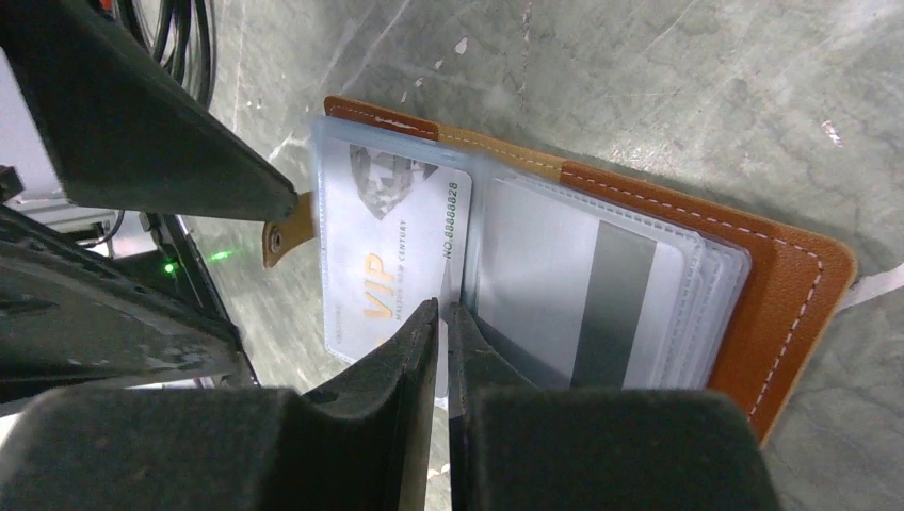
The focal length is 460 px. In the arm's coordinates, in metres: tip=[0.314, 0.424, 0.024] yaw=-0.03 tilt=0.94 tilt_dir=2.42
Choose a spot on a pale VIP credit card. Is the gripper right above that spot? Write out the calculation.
Pale VIP credit card: pixel (393, 197)
Where the gripper would land: (463, 302)
Offset right in the image ≈ -0.016 m
Offset up in the image ≈ 0.036 m
Image right, in the arm's axes = (cos(yaw), sin(yaw)) = (cos(-0.03), sin(-0.03)) = (1.000, -0.030)
Image up, in the arm's axes = (-sin(yaw), cos(yaw)) = (0.030, 1.000)
Move = offset right * image right + offset up * image up = -0.016 * (1.000, -0.030) + 0.036 * (0.030, 1.000) = (-0.015, 0.036) m
Target = tip + move = (0.314, 0.424) + (-0.015, 0.036) = (0.299, 0.460) m
Length of the move = sqrt((-0.015)^2 + 0.036^2) = 0.039 m
Lined up (within 0.02 m)? 0.039 >= 0.02, so no
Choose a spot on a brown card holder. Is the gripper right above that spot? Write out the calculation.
Brown card holder: pixel (802, 272)
Where the gripper would land: (463, 302)
Offset right in the image ≈ 0.089 m
Offset up in the image ≈ 0.038 m
Image right, in the arm's axes = (cos(yaw), sin(yaw)) = (cos(-0.03), sin(-0.03)) = (1.000, -0.030)
Image up, in the arm's axes = (-sin(yaw), cos(yaw)) = (0.030, 1.000)
Move = offset right * image right + offset up * image up = 0.089 * (1.000, -0.030) + 0.038 * (0.030, 1.000) = (0.090, 0.035) m
Target = tip + move = (0.314, 0.424) + (0.090, 0.035) = (0.404, 0.459) m
Length of the move = sqrt(0.090^2 + 0.035^2) = 0.097 m
Lined up (within 0.02 m)? 0.097 >= 0.02, so no
